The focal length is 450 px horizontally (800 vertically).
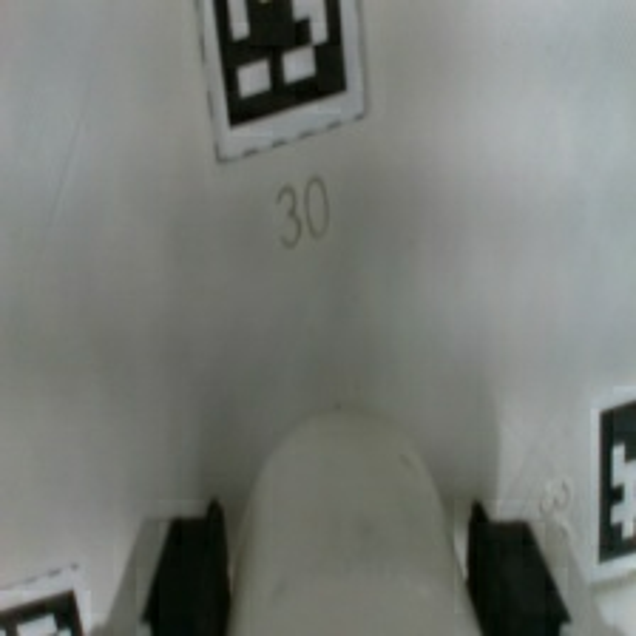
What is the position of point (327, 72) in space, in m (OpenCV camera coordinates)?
(0.001, -0.023, 0.077)

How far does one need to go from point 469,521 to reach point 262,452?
42 millimetres

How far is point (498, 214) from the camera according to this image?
0.270 feet

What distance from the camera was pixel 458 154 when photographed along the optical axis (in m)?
0.080

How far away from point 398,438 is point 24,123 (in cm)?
7.3

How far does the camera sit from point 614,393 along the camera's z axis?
9.0cm

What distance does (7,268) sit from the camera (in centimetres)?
8.0

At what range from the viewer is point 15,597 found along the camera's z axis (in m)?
0.091

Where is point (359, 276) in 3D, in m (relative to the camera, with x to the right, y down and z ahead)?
(0.007, -0.004, 0.083)

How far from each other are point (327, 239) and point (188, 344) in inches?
1.11

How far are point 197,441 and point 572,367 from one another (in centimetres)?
7.4

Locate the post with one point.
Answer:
(347, 526)

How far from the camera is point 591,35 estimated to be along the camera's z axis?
7.8 centimetres

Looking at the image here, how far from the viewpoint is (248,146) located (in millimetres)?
78

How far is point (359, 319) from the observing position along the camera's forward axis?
0.278 feet
